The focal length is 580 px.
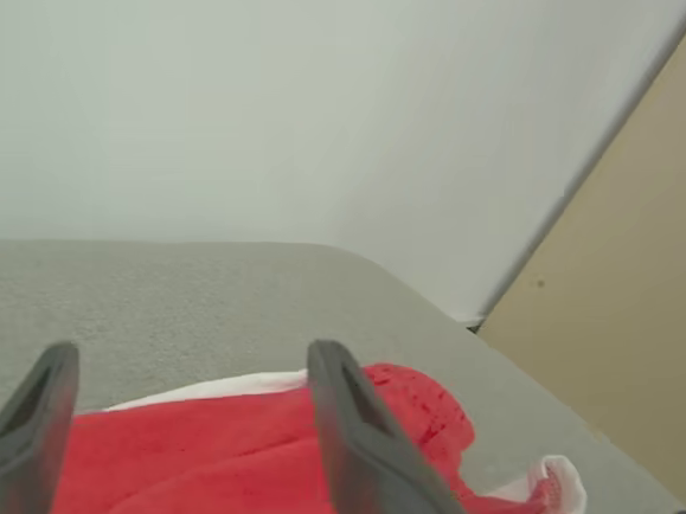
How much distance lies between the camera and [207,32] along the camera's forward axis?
1.833ft

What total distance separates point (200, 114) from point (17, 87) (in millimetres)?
189

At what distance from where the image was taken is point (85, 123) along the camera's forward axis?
0.51 meters

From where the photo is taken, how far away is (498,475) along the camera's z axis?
15.62 inches

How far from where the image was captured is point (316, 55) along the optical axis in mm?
661

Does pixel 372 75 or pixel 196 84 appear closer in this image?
pixel 196 84

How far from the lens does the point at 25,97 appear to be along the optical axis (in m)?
0.46

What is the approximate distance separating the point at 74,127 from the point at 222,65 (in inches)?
6.38

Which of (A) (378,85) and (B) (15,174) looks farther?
(A) (378,85)

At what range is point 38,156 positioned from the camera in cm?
48.7

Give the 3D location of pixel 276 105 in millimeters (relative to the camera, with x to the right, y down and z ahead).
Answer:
(-74, -163, 654)

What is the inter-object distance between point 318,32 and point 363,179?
21.8 centimetres

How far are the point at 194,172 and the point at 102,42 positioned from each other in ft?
0.55

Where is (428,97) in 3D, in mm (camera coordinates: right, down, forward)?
(100, -198, 813)

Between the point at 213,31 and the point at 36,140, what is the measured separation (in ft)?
0.65

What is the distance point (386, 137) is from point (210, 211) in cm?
26.3

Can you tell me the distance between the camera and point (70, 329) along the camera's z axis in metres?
0.31

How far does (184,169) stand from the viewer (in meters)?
0.61

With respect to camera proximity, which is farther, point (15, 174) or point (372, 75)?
point (372, 75)

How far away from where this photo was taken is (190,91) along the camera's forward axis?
57.3 centimetres

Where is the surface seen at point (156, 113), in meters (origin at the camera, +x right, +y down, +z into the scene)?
(-0.178, -0.141, 0.556)
